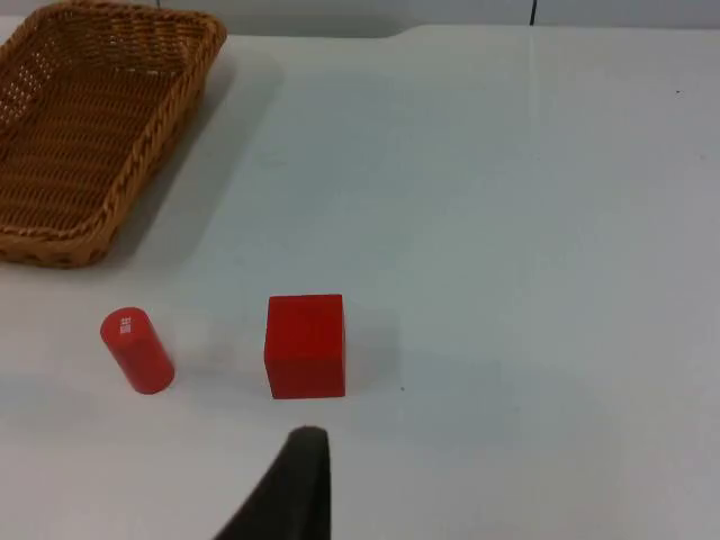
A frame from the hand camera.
Query: Measure the width of the red cube located at (305, 344) from the image.
Result: roughly 48 millimetres
Query: How far away from the viewer does the red cylinder located at (137, 352) sit?
Result: roughly 412 millimetres
Query: Compare the depth of the red cube located at (305, 344) and the basket located at (68, 242); which is closer to the camera?
Result: the red cube
